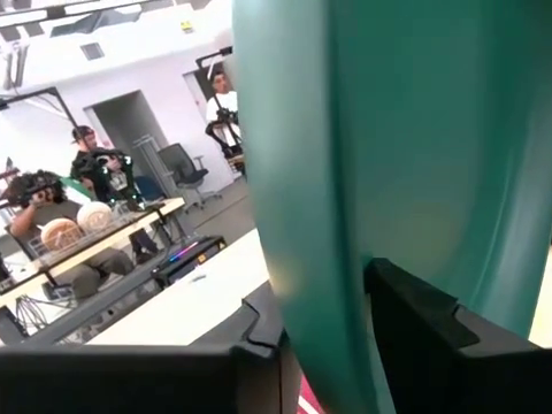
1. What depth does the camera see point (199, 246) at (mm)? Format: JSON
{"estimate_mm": 2536}
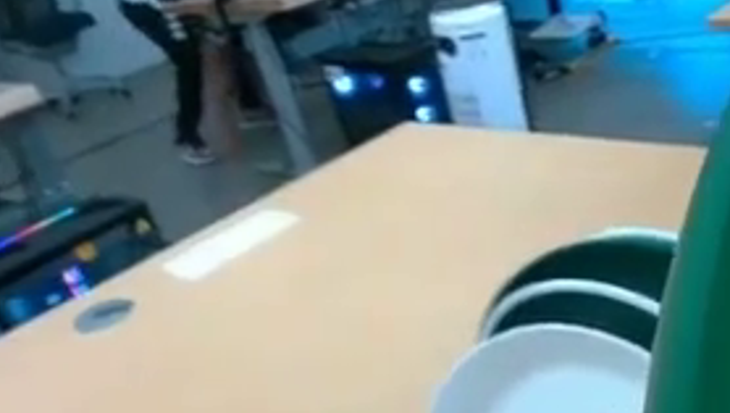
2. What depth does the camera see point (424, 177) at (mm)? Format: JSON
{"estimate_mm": 1341}
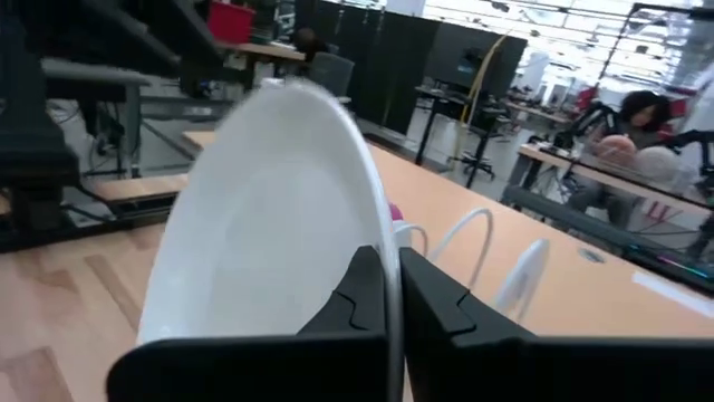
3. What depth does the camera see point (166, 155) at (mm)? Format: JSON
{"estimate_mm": 2614}
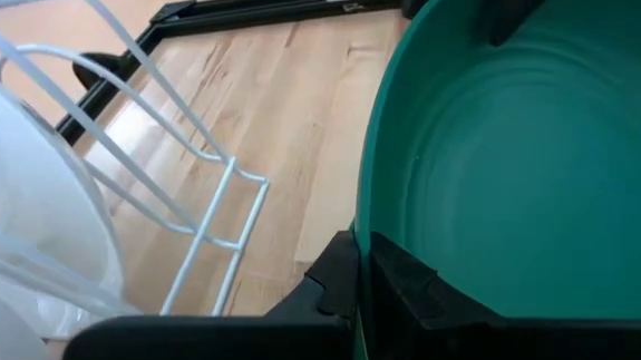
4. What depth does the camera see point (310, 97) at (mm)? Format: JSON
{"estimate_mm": 405}
